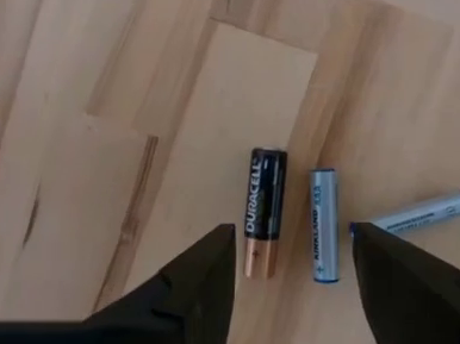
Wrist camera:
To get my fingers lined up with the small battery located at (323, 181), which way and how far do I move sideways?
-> 1.4 cm to the right
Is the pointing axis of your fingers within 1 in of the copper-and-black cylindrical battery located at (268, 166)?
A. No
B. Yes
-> B
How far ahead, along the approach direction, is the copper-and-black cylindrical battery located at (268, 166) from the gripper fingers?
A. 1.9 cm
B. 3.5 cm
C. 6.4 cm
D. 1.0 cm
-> B
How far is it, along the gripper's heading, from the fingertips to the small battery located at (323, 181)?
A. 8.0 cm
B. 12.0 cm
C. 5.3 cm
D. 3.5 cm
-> D
